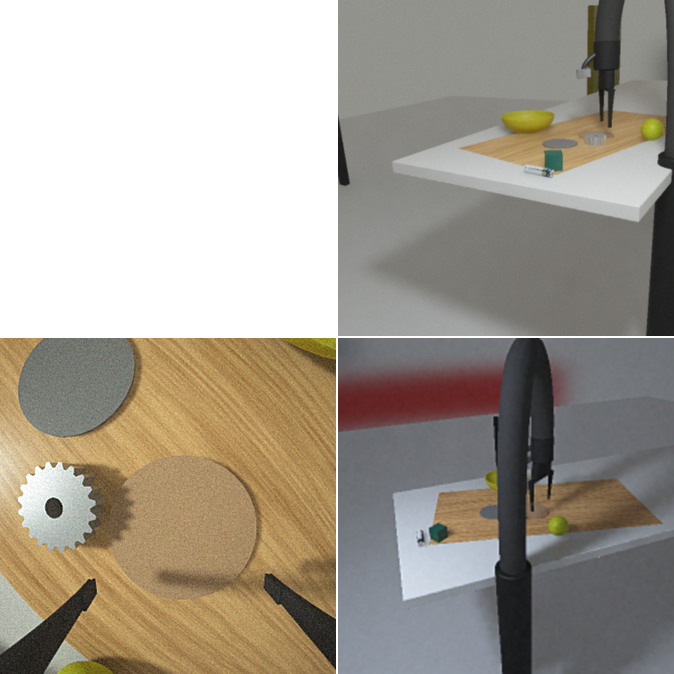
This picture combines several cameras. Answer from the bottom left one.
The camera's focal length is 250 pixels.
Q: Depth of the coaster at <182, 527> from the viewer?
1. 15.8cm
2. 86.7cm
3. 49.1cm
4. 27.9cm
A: 1.
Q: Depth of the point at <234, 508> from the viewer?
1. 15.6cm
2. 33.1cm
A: 1.
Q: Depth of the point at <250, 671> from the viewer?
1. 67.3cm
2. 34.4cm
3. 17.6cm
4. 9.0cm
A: 3.
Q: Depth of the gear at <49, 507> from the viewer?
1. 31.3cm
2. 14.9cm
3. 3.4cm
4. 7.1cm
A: 2.
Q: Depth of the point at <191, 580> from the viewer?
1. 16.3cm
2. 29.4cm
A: 1.
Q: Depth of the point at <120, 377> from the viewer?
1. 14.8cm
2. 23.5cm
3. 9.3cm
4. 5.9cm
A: 1.
